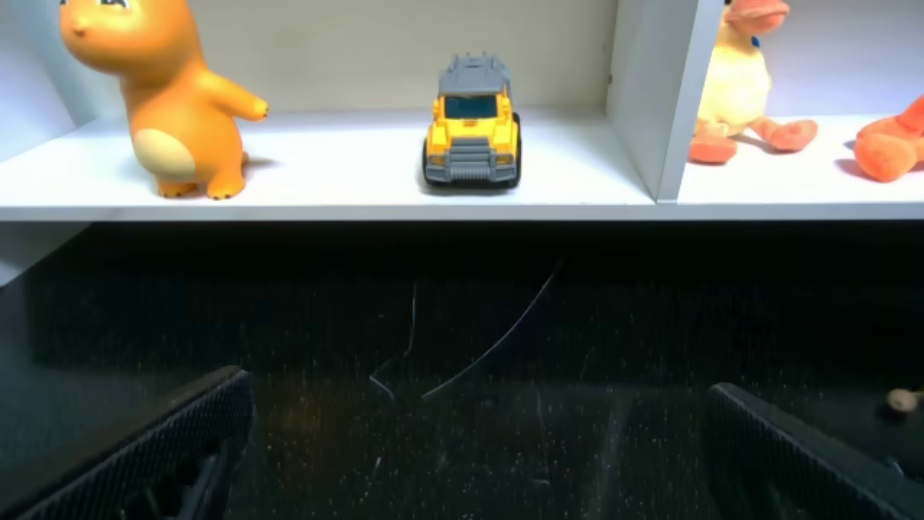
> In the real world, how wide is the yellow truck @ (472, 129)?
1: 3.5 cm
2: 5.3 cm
2
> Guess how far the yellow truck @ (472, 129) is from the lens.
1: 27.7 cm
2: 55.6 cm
1
